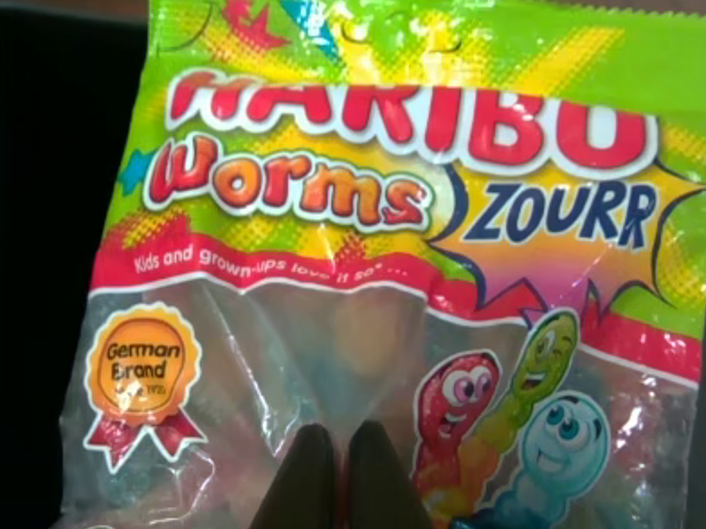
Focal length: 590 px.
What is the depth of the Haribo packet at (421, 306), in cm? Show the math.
Actual size ≈ 12.8 cm
Edges: (94, 270), (701, 337)
Size in the image = √((701 - 94)² + (337 - 270)²) = 611 px
Depth = focal length · actual size / size in the image = 590 · 12.8 / 611 = 12.4 cm
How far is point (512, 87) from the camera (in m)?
0.135
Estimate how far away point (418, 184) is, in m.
0.129
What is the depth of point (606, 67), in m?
0.134
